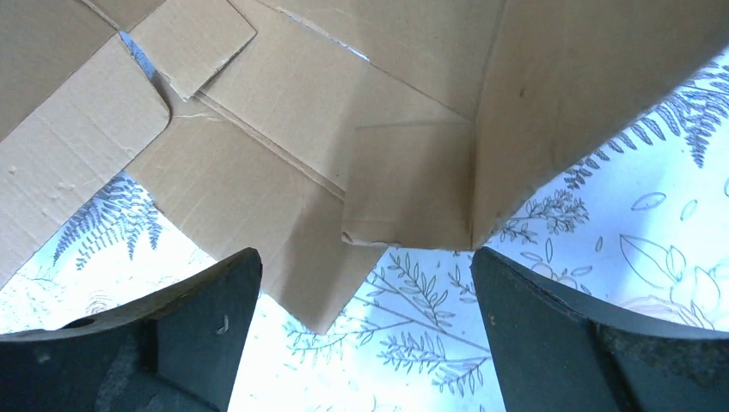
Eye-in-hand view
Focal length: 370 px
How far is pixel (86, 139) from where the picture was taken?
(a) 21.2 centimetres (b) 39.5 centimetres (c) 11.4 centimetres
(a)

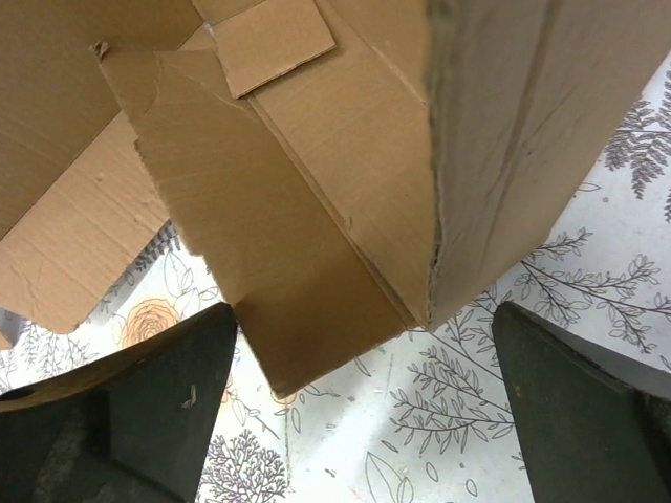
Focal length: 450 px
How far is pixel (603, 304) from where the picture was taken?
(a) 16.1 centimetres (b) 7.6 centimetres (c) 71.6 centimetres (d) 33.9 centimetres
(a)

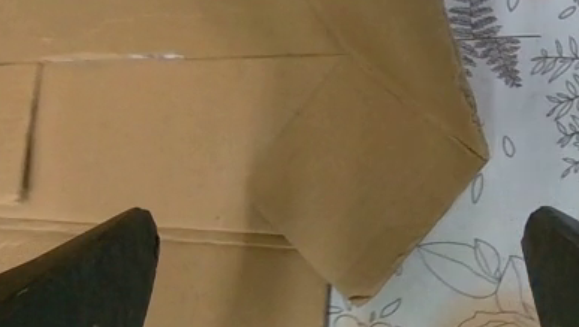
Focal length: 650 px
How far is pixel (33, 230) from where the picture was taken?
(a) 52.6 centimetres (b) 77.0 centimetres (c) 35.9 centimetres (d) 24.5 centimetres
(d)

